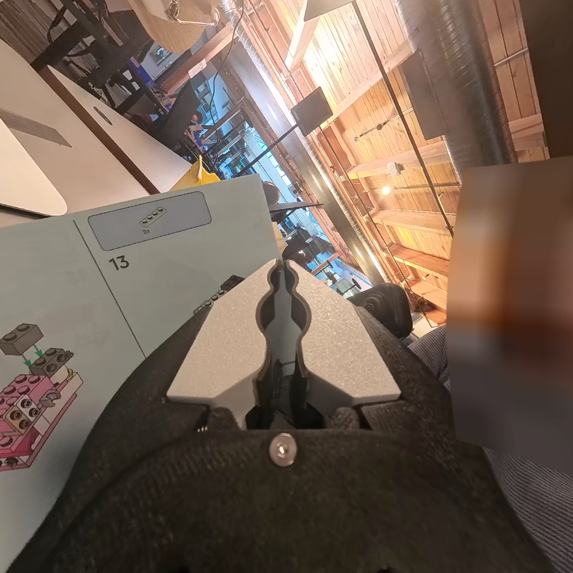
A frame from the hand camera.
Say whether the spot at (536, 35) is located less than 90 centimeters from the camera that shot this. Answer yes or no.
No.

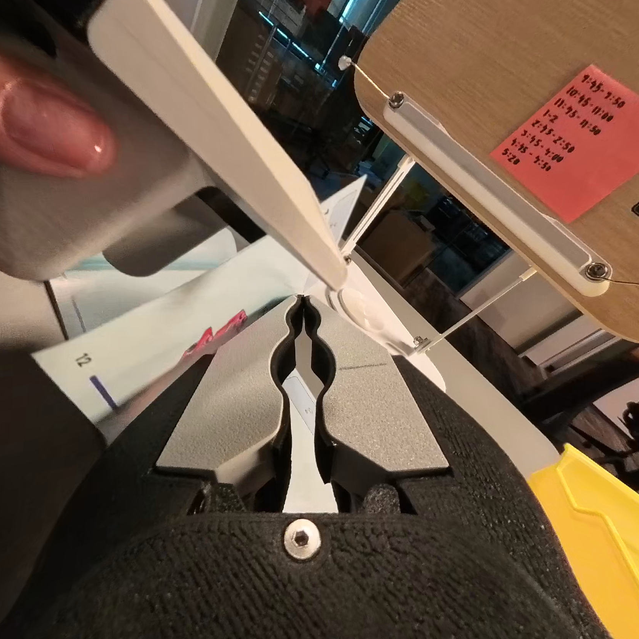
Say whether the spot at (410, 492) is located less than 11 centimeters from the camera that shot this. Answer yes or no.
Yes.

